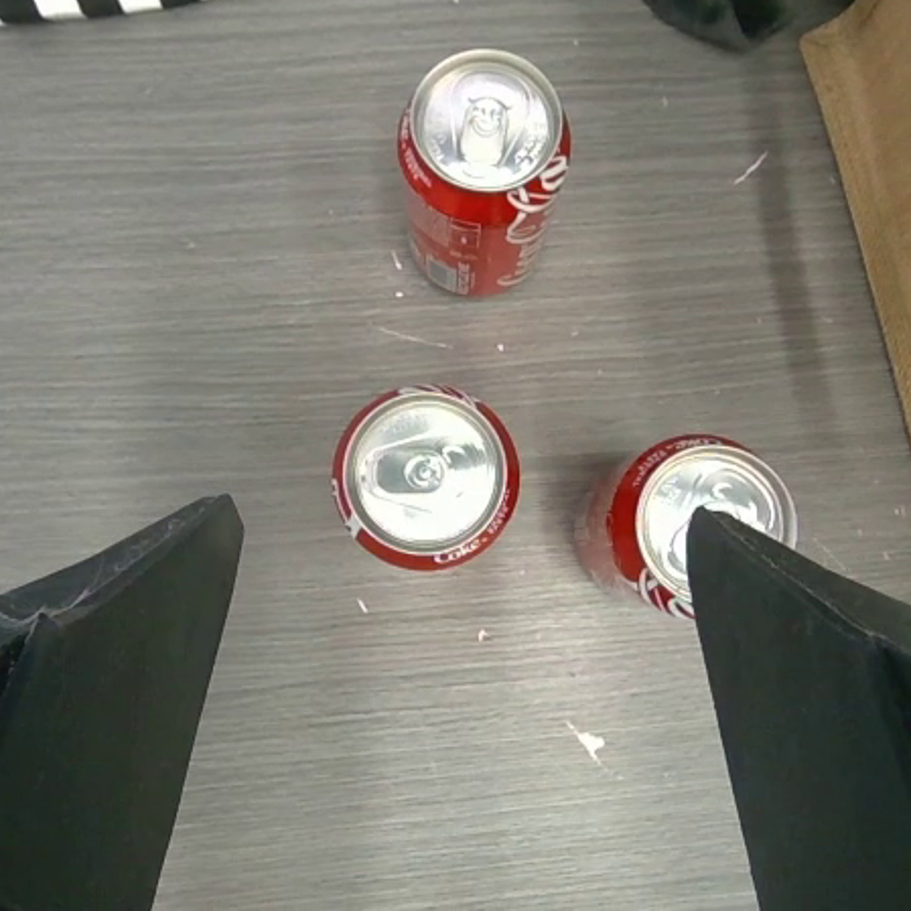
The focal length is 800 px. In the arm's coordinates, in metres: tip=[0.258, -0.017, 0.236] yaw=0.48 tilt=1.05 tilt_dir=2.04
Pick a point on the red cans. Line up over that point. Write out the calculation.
Red cans: pixel (429, 477)
Going straight down, the gripper lands at: (458, 537)
Gap right in the picture ~ -0.009 m
Gap up in the picture ~ 0.019 m
Picture right, in the arm's axes = (cos(yaw), sin(yaw)) = (cos(0.48), sin(0.48)) = (0.887, 0.462)
Picture up, in the arm's axes = (-sin(yaw), cos(yaw)) = (-0.462, 0.887)
Move = gap right * picture right + gap up * picture up = -0.009 * (0.887, 0.462) + 0.019 * (-0.462, 0.887) = (-0.017, 0.013) m
New position = tip + move = (0.258, -0.017) + (-0.017, 0.013) = (0.241, -0.004) m
Length of the move = sqrt((-0.017)**2 + 0.013**2) = 0.021 m
Already lined up (within 0.02 m)? 0.021 >= 0.02, so no
